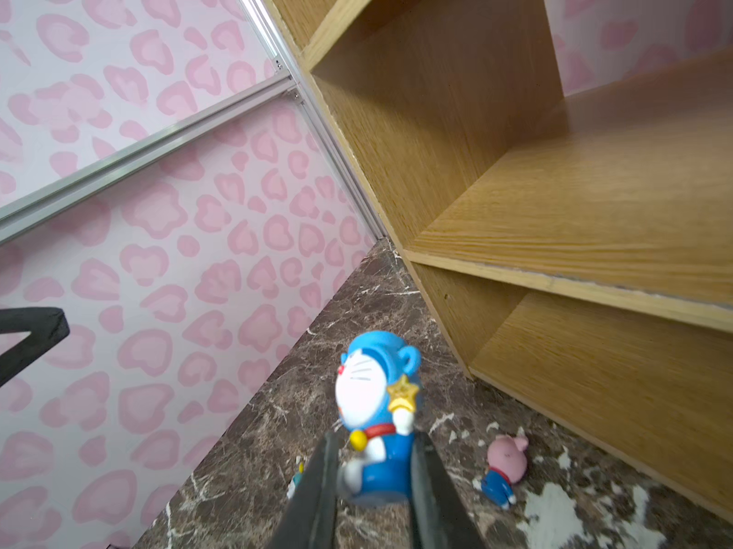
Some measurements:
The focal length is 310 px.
* **estimated depth of the blue-white character toy at pixel column 378, row 413:** 9 centimeters
* **the spot at pixel column 29, row 34 depth (from camera):** 42 centimeters
* **lens-to-spot at pixel column 267, row 512 distance:** 35 centimeters
* **the spot at pixel column 384, row 189 distance from lens:** 25 centimeters
* **the spot at pixel column 622, row 69 depth value:** 40 centimeters
* **the blue-white character toy at pixel column 378, row 413 → the spot at pixel column 176, row 23 length:** 71 centimeters
* **depth reading for the spot at pixel column 122, row 430:** 47 centimeters
* **camera depth of the spot at pixel column 176, row 23:** 54 centimeters
